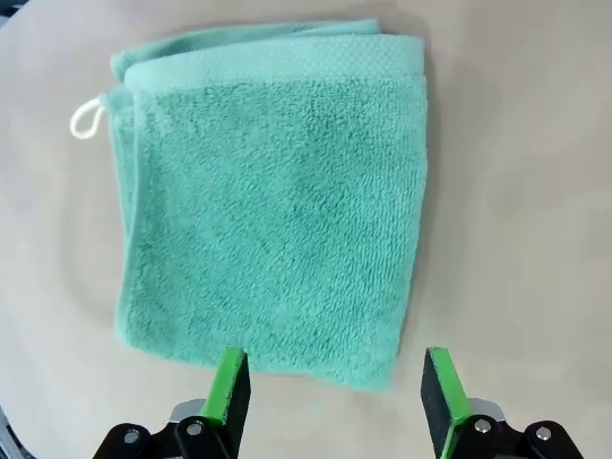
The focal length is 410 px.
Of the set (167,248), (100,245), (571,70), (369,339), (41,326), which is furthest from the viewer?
(41,326)

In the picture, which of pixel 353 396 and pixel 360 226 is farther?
pixel 353 396

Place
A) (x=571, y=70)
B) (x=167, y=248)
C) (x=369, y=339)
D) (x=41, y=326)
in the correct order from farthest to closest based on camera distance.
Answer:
(x=41, y=326)
(x=167, y=248)
(x=369, y=339)
(x=571, y=70)

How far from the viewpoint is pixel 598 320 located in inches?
6.67

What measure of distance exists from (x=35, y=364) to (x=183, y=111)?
40.9 centimetres

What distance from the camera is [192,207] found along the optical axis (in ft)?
0.71

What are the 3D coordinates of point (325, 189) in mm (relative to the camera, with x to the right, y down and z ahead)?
(9, -18, 188)

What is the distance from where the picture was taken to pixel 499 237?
0.597 feet

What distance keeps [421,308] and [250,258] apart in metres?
0.09

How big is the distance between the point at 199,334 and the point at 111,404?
0.741 feet

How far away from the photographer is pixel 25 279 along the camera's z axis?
1.179ft

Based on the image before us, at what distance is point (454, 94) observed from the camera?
0.17m

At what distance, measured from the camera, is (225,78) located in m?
0.18

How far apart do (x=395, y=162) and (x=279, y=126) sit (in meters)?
0.05

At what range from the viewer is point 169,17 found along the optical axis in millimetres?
219

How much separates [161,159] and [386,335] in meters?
0.15

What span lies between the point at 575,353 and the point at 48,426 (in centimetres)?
62.8

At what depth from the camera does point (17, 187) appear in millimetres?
324

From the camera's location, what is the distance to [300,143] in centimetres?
18.3

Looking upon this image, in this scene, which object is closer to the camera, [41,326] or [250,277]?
[250,277]

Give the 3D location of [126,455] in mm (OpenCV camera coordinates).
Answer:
(-50, 60, 92)

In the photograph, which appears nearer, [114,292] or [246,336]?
[246,336]

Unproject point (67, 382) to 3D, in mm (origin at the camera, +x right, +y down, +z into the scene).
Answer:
(-270, 166, 383)
